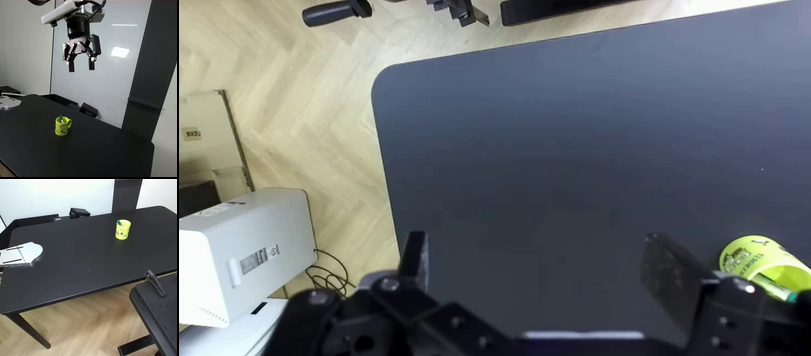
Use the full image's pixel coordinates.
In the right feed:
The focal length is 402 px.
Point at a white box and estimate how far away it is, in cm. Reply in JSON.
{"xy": [235, 252], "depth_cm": 131.7}
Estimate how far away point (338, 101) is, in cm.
150.5
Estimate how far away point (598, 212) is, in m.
0.638
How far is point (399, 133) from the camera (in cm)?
68.9
